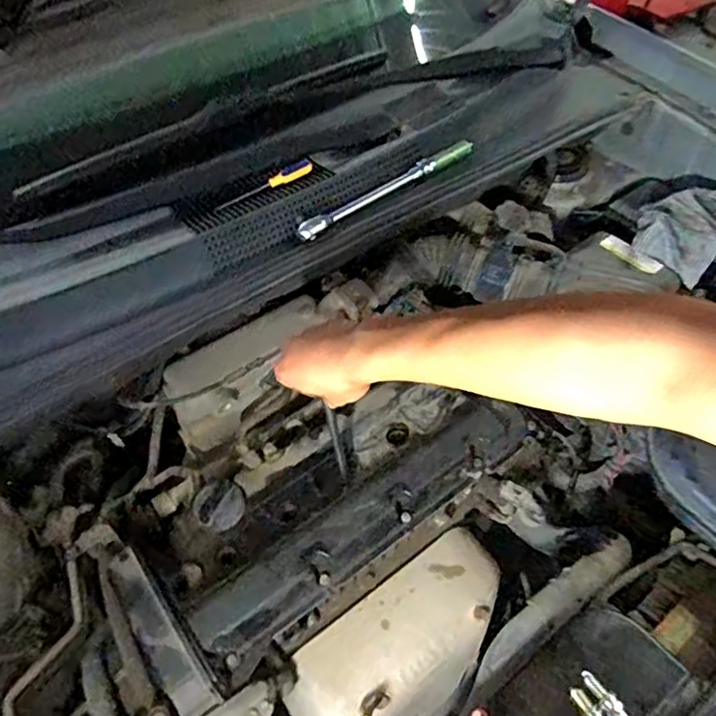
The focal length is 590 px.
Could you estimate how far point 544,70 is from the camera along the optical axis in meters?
1.004

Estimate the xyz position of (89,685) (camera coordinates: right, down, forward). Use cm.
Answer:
(-31.6, 38.5, 69.2)

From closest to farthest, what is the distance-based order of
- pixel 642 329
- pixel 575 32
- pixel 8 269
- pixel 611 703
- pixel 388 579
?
pixel 642 329 → pixel 611 703 → pixel 8 269 → pixel 388 579 → pixel 575 32

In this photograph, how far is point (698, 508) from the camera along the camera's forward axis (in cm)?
65.5

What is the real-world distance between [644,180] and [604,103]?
0.509 feet

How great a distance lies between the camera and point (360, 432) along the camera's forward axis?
2.649ft

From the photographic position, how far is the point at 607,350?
0.380 metres

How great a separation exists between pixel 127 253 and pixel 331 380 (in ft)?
0.992

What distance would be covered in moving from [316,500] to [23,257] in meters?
0.450

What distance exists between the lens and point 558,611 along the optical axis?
0.621 m

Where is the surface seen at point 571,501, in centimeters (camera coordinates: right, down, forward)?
(34.2, 23.0, 94.4)

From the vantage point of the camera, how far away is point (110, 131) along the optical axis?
711mm

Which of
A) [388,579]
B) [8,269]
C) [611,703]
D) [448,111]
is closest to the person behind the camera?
[611,703]

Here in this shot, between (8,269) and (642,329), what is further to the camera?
(8,269)

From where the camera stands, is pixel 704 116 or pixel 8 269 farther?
pixel 704 116

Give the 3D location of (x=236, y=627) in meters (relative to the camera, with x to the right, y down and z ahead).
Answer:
(-0.135, 0.300, 0.657)

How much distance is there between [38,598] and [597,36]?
4.262ft

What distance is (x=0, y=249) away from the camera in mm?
666

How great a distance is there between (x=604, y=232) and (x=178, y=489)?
2.478 feet

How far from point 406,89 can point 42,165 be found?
517mm

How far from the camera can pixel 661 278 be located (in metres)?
0.908

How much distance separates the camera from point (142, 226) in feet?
2.283
